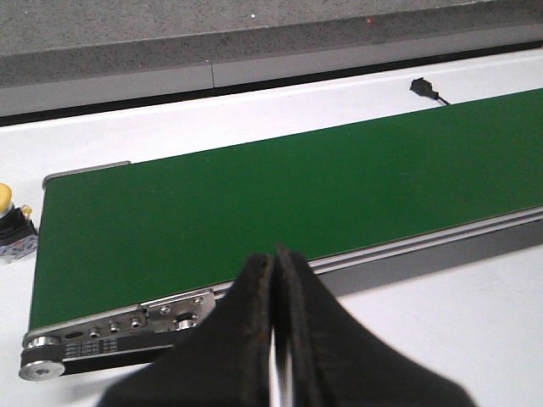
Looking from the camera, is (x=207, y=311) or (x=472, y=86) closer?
(x=207, y=311)

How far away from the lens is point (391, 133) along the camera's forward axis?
42.7cm

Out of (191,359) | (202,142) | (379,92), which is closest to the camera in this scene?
(191,359)

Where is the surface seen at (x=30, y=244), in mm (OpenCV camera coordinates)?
(-235, 58, 408)

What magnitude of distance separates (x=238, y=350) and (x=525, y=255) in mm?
424

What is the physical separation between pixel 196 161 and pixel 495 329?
305 millimetres

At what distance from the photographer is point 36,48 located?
0.49 m

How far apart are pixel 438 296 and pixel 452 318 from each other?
22mm

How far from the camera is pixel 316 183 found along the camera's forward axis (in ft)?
1.25

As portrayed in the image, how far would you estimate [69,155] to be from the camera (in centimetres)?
50.7

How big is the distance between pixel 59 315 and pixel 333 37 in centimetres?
45.9

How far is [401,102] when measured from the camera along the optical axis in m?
0.58

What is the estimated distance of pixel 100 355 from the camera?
0.946 feet

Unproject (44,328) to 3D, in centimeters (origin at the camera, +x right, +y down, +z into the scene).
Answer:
(-15.6, 9.9, 28.8)

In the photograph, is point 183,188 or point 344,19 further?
point 344,19

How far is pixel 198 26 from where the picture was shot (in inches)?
20.72

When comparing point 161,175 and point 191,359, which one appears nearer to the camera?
point 191,359

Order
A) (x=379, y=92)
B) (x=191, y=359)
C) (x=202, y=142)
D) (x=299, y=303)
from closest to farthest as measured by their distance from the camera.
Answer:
(x=191, y=359) < (x=299, y=303) < (x=202, y=142) < (x=379, y=92)

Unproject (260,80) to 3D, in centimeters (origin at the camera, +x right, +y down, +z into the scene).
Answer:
(-1.6, -15.0, 60.4)

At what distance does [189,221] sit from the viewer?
352mm

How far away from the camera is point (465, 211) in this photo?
35.6 centimetres

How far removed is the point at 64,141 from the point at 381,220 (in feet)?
1.32

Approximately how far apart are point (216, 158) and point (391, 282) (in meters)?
0.20
